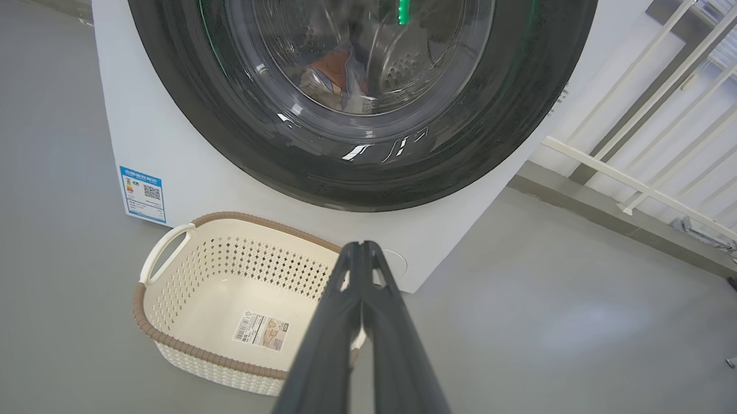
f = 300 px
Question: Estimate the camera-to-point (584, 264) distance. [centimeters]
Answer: 98.7 centimetres

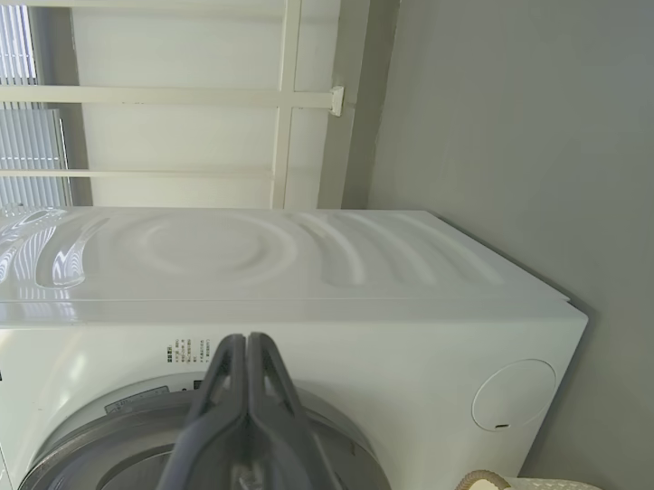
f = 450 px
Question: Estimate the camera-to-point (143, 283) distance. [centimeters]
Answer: 44.5 centimetres

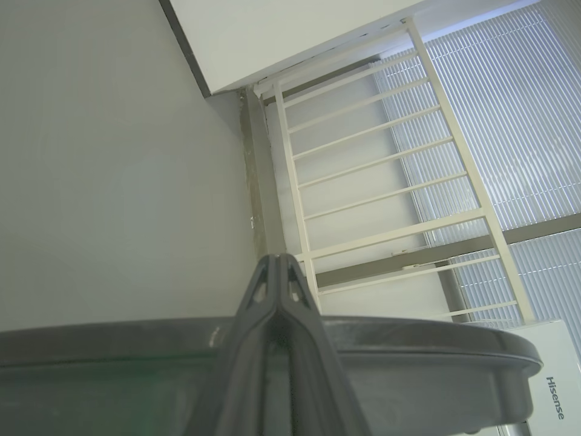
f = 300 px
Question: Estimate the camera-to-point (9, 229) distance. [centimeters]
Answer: 46.4 centimetres

